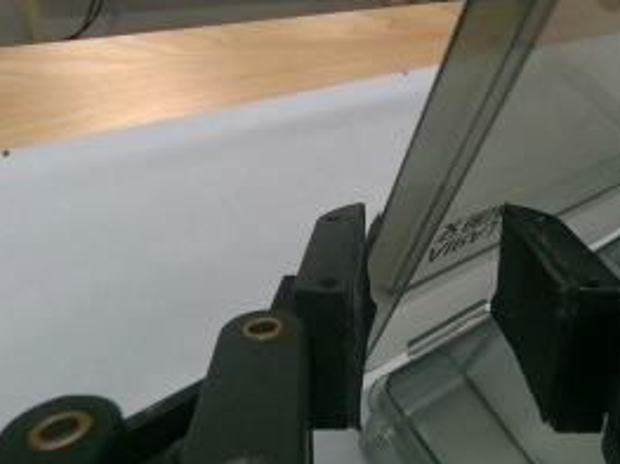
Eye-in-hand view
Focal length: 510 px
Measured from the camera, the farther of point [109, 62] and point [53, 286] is point [109, 62].
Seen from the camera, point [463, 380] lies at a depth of 17 centimetres.
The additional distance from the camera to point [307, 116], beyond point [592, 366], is 18 centimetres.
